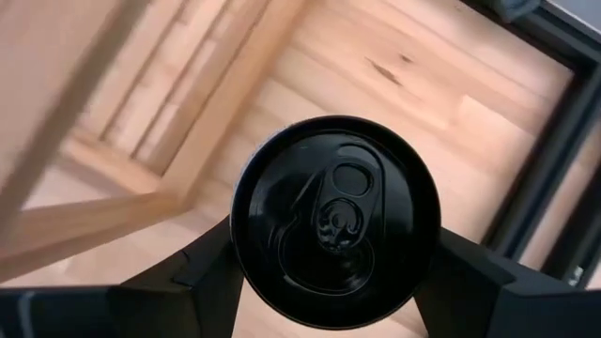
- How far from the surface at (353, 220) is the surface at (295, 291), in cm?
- around 2.6 centimeters
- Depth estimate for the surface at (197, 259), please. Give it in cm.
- around 7.0 centimeters
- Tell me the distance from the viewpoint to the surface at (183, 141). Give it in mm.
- around 230 millimeters
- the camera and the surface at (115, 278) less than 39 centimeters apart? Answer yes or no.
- yes
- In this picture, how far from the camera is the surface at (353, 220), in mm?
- around 85 millimeters
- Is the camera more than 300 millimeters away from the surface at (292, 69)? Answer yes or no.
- no
